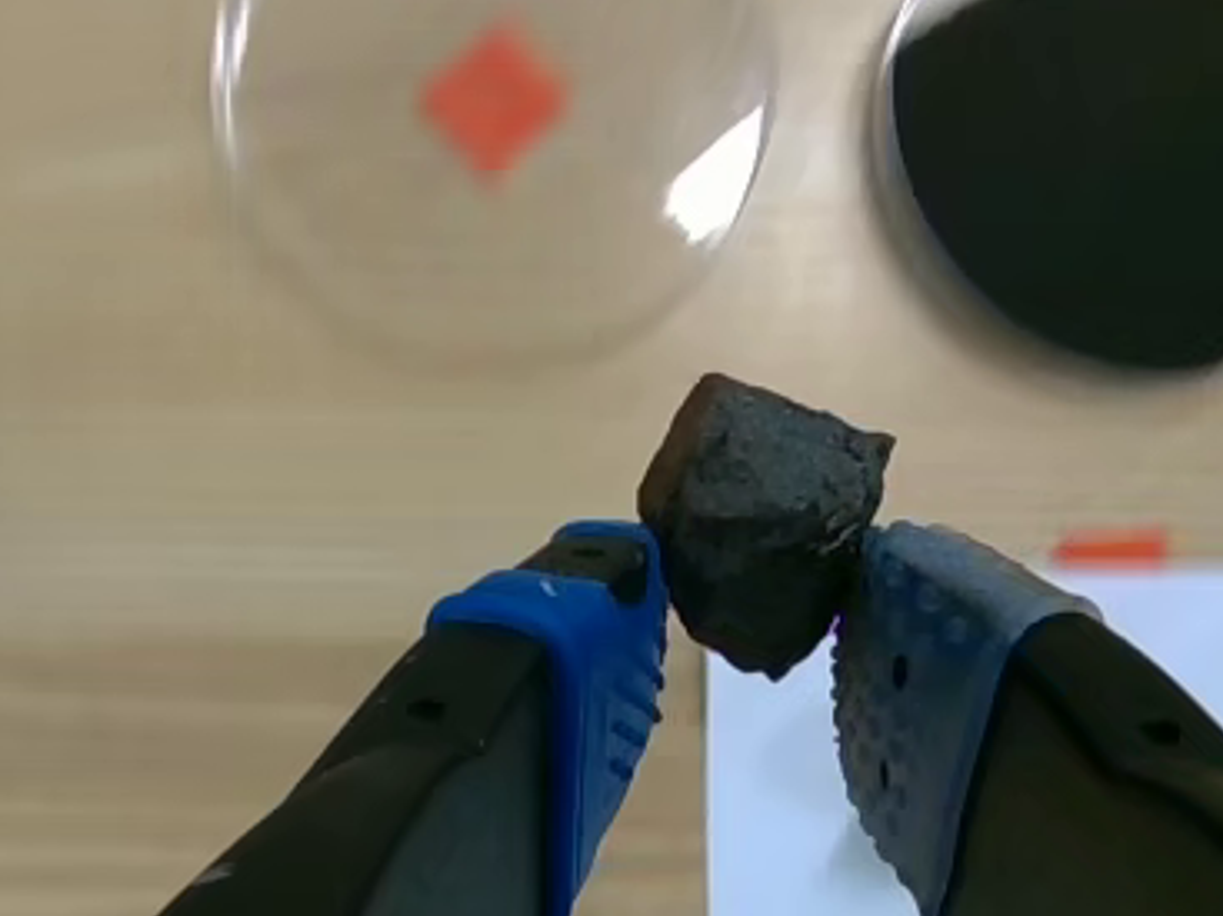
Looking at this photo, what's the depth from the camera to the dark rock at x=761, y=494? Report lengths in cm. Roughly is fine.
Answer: approximately 14cm
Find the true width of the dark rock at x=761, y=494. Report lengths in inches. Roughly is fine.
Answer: approximately 1in
